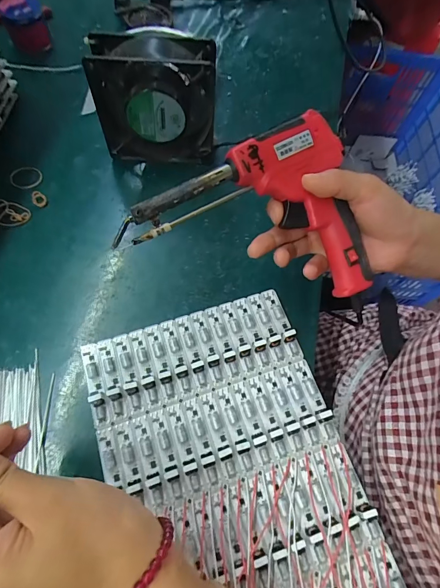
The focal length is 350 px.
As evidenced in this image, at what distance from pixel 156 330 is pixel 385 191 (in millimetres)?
231

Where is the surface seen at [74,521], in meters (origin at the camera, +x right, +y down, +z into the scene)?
(-0.074, 0.115, 0.179)

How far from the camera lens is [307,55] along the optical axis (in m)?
0.517

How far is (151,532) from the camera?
0.196 m

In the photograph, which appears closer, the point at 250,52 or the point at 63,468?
the point at 63,468

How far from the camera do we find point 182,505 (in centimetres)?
27.7

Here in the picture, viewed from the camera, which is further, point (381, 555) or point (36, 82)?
point (36, 82)

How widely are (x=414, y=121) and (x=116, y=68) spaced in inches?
48.51

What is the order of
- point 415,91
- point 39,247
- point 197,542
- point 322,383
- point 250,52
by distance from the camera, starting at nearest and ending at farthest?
point 197,542 → point 39,247 → point 322,383 → point 250,52 → point 415,91

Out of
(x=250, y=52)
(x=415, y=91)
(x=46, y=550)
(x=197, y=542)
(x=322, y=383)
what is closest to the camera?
(x=46, y=550)

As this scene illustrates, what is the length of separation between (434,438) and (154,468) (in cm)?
20.6

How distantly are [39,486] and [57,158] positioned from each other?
14.14 inches

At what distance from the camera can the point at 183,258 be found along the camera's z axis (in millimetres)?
371

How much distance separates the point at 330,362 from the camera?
1.410 ft

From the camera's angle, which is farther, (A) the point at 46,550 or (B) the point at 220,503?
(B) the point at 220,503

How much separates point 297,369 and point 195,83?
0.930 feet

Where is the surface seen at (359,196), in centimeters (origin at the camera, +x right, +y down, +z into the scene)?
(11.0, -7.7, 27.8)

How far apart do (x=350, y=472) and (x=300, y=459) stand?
0.133ft

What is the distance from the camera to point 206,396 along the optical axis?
1.026 feet

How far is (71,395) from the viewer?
30.8cm

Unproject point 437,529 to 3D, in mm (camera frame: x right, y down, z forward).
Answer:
(133, 144, 216)

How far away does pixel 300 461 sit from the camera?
0.964 ft

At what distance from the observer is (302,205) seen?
28.5 cm
